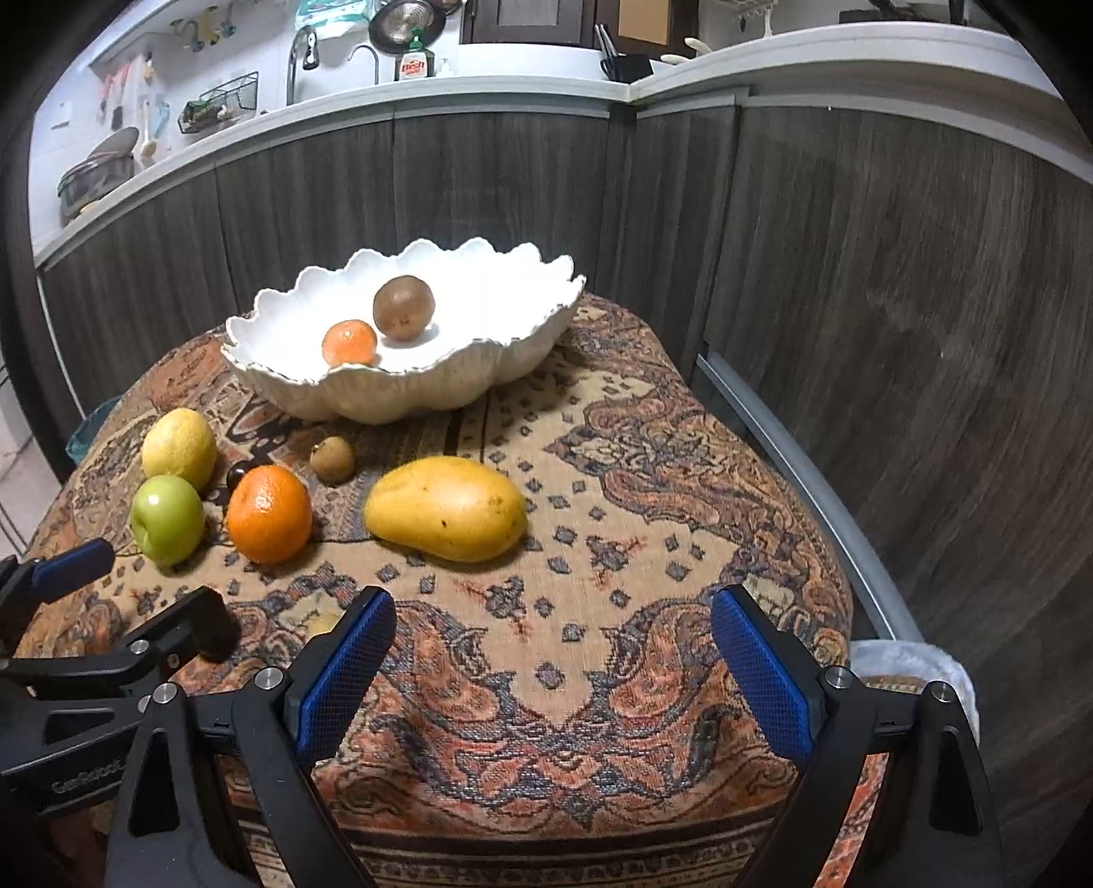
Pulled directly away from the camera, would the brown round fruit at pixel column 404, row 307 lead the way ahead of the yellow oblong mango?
yes
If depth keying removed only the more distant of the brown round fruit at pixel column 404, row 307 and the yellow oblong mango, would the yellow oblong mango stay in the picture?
yes
